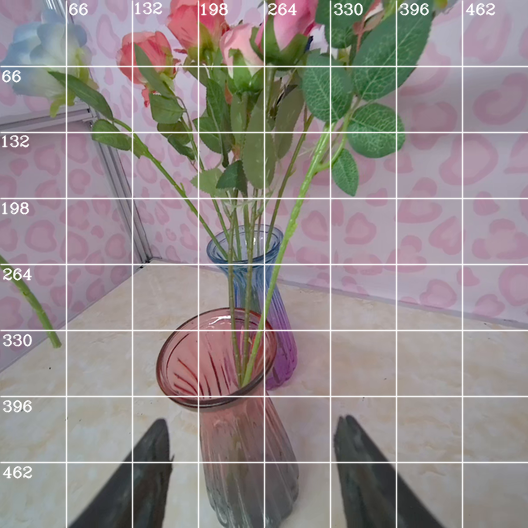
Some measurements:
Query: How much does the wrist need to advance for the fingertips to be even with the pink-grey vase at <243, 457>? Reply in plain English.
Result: 98 mm more.
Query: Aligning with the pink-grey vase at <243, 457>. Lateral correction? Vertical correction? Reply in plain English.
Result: Adjust 5 mm to the left and 169 mm down.
